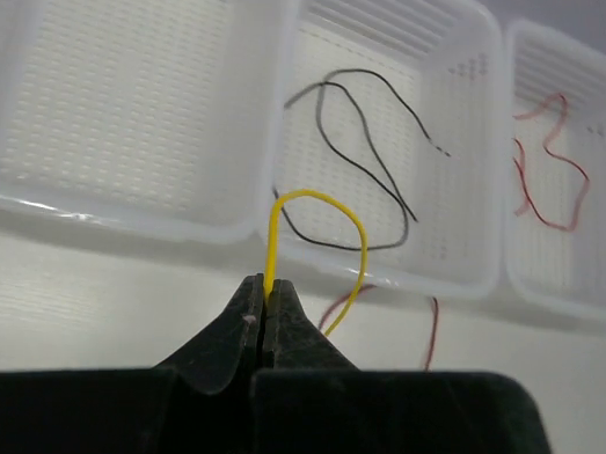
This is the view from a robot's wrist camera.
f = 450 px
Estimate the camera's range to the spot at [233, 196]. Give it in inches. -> 15.7
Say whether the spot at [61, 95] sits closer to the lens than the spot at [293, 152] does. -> Yes
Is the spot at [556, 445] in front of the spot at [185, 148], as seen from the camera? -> No
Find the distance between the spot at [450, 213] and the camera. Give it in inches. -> 20.5
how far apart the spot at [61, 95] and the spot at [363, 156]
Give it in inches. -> 12.7
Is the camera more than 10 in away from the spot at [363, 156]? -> Yes
